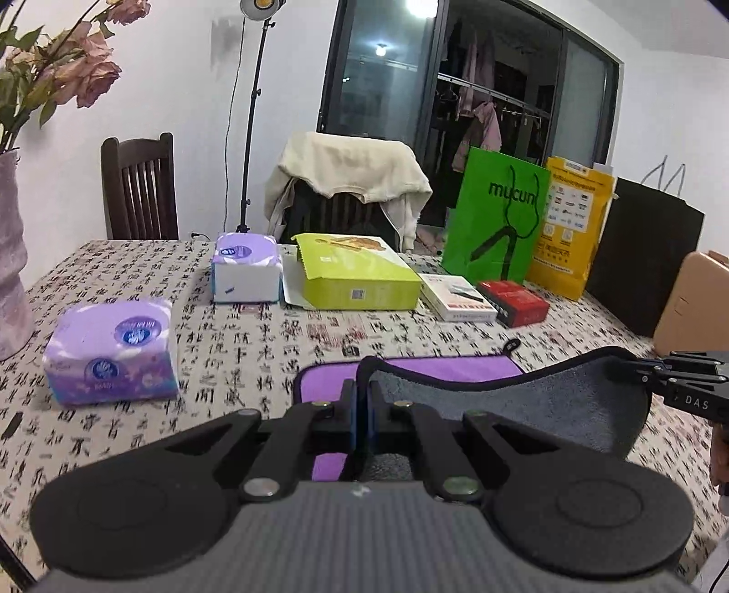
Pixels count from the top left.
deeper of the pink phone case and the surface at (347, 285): Not visible.
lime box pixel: (356, 274)
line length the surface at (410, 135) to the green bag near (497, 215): 164.2 cm.
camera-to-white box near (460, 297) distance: 54.4 cm.
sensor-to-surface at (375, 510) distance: 5.3 cm.
